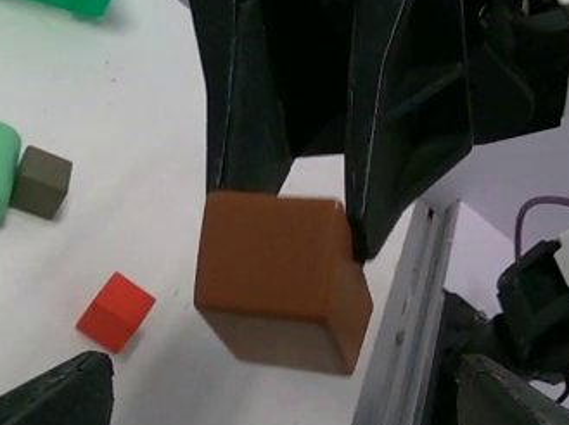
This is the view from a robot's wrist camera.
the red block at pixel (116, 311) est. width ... 0.03 m
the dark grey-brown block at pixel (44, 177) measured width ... 0.03 m
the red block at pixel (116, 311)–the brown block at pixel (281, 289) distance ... 0.27 m
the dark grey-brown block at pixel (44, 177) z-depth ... 0.41 m
